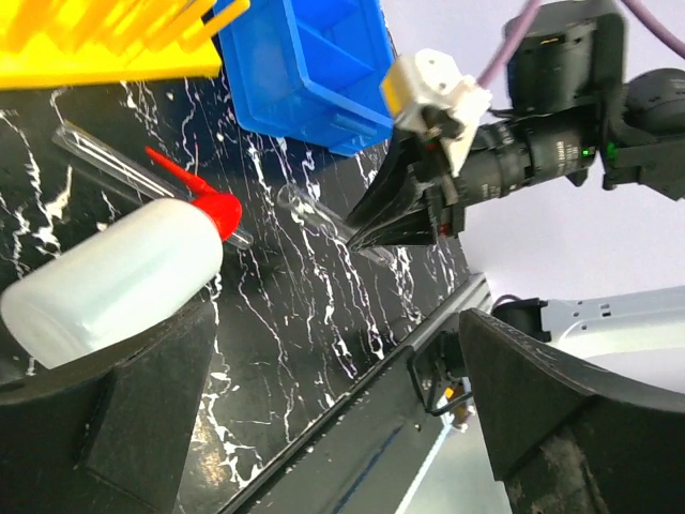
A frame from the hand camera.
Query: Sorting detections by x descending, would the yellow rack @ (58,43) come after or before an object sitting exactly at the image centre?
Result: after
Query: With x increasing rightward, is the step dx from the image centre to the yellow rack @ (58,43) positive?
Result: no
